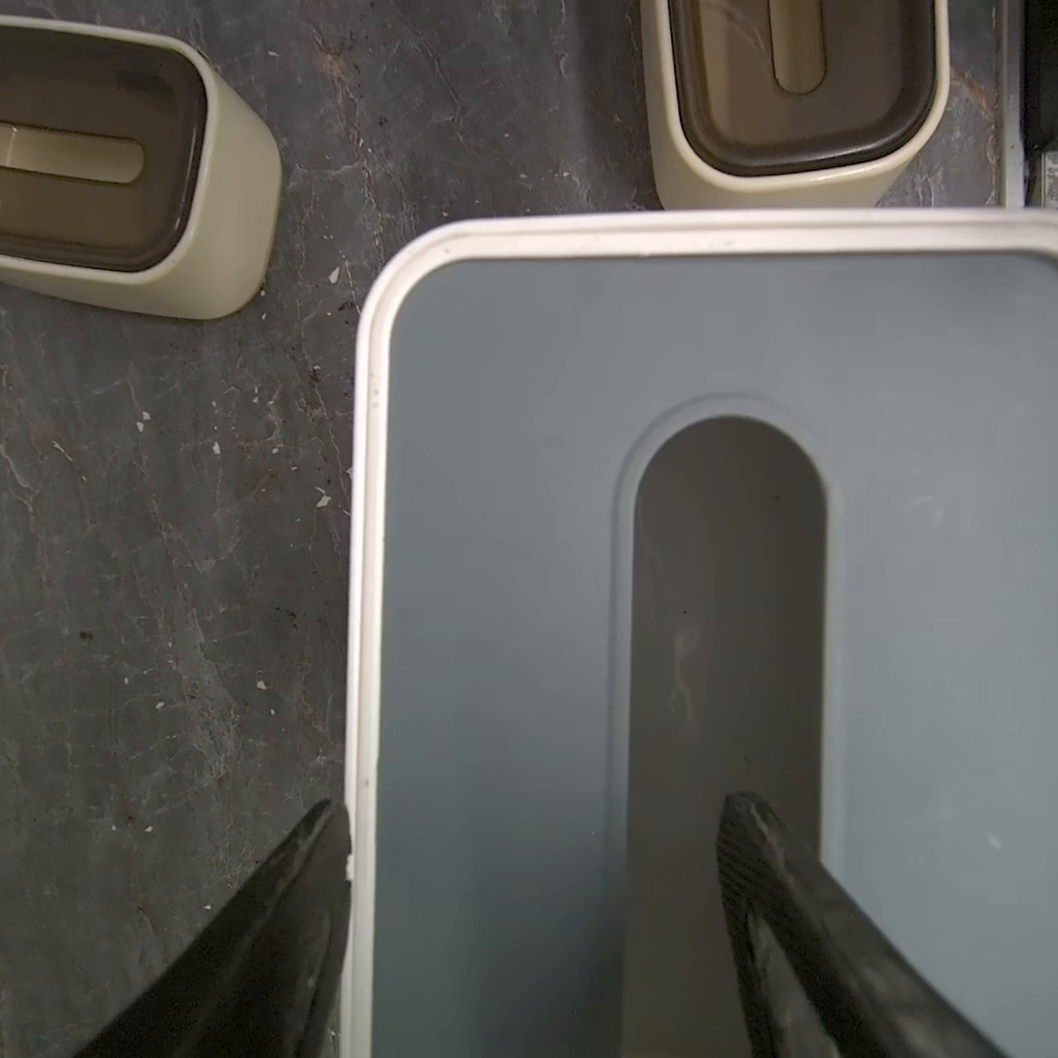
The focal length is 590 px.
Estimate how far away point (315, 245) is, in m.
0.350
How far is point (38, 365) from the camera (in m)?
0.374
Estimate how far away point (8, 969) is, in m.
0.377
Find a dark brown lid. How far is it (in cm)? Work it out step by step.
Pixel: (805, 78)
Edges: (677, 88), (935, 88)
Span in pixels = 935 - 677 = 258 px
Physical span ≈ 10.6 cm
Depth = focal length · physical span / span in pixels = 590 · 10.6 / 258 = 24.2 cm
